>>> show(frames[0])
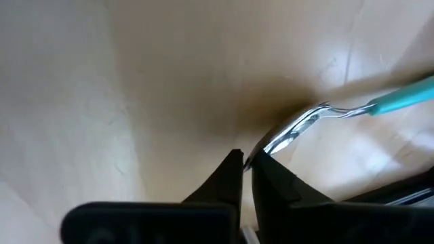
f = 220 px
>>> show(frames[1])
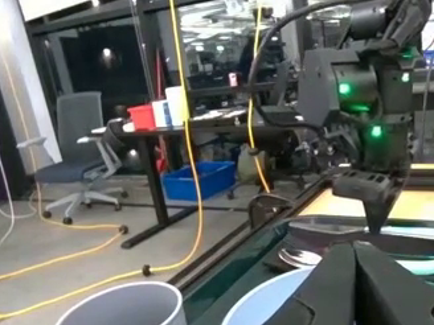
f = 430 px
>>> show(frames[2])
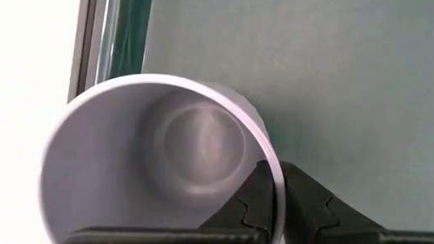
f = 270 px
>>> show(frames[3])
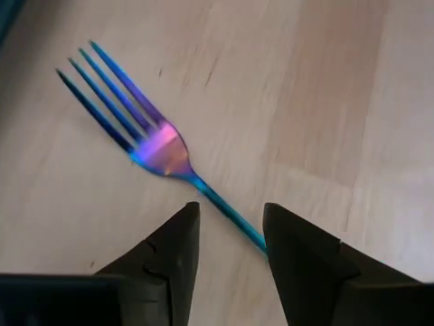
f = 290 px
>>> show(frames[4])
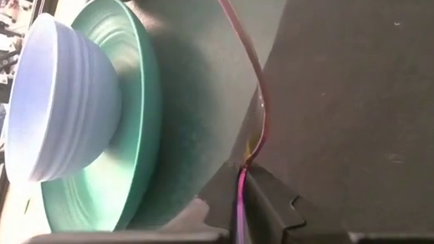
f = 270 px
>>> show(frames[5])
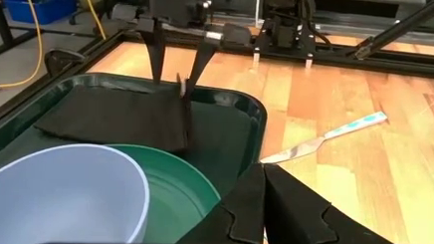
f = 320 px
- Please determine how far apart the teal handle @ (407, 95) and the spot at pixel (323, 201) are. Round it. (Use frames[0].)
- Approximately 0.11 m.
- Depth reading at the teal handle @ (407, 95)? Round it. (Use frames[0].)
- The teal handle @ (407, 95) sits about 0.13 m away.
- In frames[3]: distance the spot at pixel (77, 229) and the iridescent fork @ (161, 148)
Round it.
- Best guess: 0.05 m.
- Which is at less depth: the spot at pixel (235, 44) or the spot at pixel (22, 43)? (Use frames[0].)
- It's the spot at pixel (22, 43).
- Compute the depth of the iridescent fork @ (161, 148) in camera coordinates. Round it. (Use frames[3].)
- Maybe 0.14 m.
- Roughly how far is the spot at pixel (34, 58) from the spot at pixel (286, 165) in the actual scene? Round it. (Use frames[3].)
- About 0.13 m apart.
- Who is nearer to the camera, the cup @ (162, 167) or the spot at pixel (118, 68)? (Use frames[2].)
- The cup @ (162, 167) is closer to the camera.
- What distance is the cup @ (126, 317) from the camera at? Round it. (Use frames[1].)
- That's 0.36 m.
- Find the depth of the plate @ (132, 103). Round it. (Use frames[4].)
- About 0.26 m from the camera.
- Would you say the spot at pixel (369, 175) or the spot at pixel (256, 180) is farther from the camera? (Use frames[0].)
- The spot at pixel (369, 175) is more distant.
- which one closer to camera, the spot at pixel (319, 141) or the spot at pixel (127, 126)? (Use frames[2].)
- Should be the spot at pixel (127, 126).
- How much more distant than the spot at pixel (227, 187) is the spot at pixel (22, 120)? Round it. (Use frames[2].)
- The spot at pixel (22, 120) is 0.07 m farther back.
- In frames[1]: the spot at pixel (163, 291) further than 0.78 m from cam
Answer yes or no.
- No.
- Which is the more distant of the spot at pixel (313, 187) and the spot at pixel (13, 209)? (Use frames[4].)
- The spot at pixel (13, 209) sits farther back.
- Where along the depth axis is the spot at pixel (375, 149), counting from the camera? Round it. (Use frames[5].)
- The camera is 0.45 m from the spot at pixel (375, 149).
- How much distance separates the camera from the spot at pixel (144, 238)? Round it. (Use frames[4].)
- Depth: 0.03 m.
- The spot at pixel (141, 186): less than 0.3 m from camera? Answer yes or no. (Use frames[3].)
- Yes.
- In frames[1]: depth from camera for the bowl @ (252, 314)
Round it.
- Approximately 0.32 m.
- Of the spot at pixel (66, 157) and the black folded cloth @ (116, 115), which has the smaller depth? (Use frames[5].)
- Looks like the spot at pixel (66, 157).
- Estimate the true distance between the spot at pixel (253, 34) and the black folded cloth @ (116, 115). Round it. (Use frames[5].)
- It's about 0.41 m.
